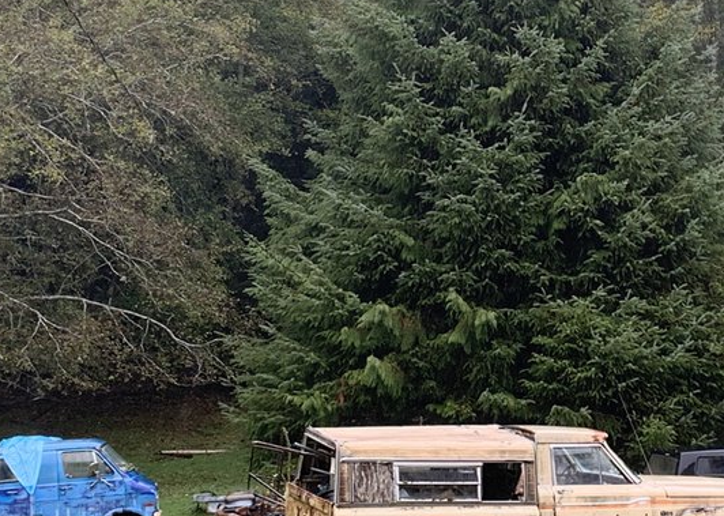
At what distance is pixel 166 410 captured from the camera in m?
34.8

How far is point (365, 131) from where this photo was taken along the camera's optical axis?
22223 mm

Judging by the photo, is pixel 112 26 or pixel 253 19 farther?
pixel 253 19

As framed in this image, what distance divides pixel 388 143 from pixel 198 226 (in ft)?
35.6

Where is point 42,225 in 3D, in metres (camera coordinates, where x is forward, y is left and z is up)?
(26.67, 6.86, 0.73)

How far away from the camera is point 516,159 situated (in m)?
19.1

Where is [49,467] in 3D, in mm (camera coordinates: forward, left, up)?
(17250, 4282, -2869)

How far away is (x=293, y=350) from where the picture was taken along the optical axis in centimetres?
2027

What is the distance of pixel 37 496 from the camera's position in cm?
1711

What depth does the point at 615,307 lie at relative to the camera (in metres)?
18.8

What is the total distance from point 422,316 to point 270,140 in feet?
35.9

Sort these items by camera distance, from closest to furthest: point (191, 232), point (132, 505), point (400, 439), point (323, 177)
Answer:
1. point (400, 439)
2. point (132, 505)
3. point (323, 177)
4. point (191, 232)

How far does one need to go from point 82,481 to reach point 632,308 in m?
8.33

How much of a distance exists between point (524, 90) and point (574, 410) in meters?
5.45

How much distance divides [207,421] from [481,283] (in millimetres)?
16676

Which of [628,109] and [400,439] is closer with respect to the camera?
[400,439]

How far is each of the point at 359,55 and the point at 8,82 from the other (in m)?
6.62

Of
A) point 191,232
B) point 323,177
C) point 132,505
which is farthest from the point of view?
point 191,232

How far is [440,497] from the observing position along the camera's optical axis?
12.8 meters

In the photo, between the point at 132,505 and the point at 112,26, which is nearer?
the point at 132,505

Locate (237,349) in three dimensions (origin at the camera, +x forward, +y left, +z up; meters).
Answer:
(24.46, 2.46, -1.80)

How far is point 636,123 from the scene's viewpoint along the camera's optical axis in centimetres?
1938

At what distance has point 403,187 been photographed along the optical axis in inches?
797
